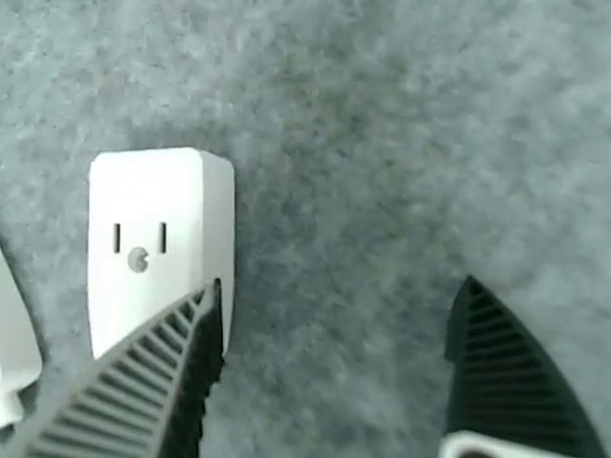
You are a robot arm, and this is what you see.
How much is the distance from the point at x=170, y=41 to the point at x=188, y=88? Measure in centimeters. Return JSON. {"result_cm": 1.5}
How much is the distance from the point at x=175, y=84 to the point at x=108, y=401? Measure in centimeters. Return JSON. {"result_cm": 9.8}
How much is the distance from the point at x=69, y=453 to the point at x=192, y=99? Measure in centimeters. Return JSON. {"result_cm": 10.3}
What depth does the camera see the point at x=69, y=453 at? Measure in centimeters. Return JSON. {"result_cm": 7.8}
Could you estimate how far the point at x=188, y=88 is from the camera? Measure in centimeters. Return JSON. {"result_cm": 15.7}
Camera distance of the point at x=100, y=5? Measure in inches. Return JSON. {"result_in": 6.5}
